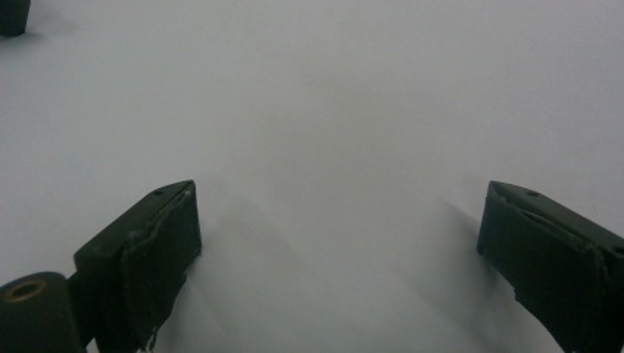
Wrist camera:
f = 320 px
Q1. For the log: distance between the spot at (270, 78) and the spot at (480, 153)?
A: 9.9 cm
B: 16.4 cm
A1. A

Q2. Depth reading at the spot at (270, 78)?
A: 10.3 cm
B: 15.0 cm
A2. B

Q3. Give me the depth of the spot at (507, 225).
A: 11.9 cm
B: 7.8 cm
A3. B

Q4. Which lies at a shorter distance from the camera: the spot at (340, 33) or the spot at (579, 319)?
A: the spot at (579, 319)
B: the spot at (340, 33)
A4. A

